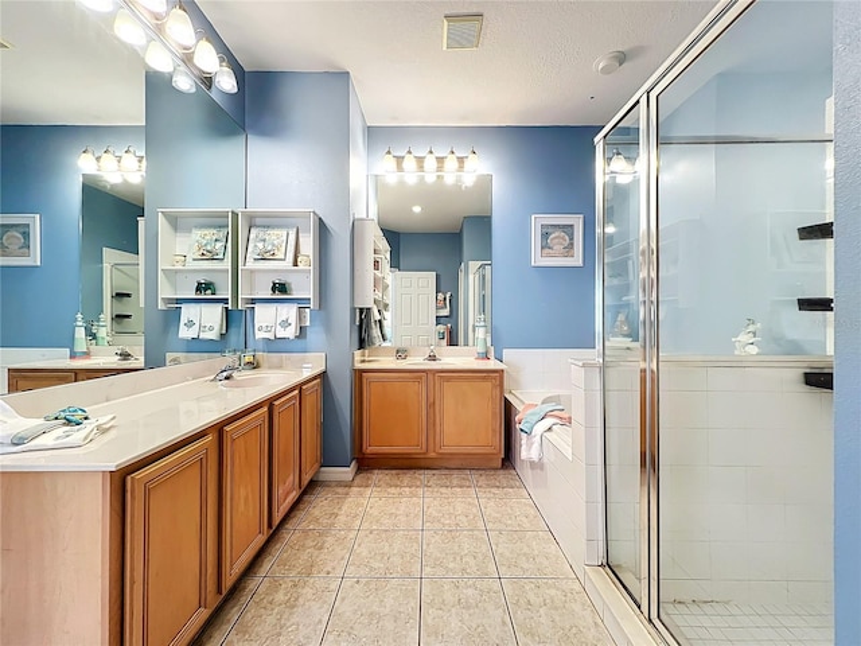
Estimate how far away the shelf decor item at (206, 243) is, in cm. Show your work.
Edges: (191, 243), (227, 243)
Physical size ≈ 22.9 cm
Apparent size = 227 - 191 = 36 px
Focal length ≈ 390 px
Depth = focal length · physical size / apparent size = 390 · 22.9 / 36 = 248.1 cm
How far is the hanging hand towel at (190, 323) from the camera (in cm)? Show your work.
Edges: (191, 303), (188, 339)
Physical size ≈ 20.8 cm
Apparent size = √((191 - 188)² + (339 - 303)²) = 36 px
Depth = focal length · physical size / apparent size = 390 · 20.8 / 36 = 225.3 cm
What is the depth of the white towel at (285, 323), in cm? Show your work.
Edges: (286, 303), (286, 339)
Physical size ≈ 24.4 cm
Apparent size = 339 - 303 = 36 px
Depth = focal length · physical size / apparent size = 390 · 24.4 / 36 = 264.3 cm
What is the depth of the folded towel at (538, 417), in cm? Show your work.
Edges: (521, 432), (560, 404)
Physical size ≈ 29.9 cm
Apparent size = √((560 - 521)² + (432 - 404)²) = 48 px
Depth = focal length · physical size / apparent size = 390 · 29.9 / 48 = 242.9 cm
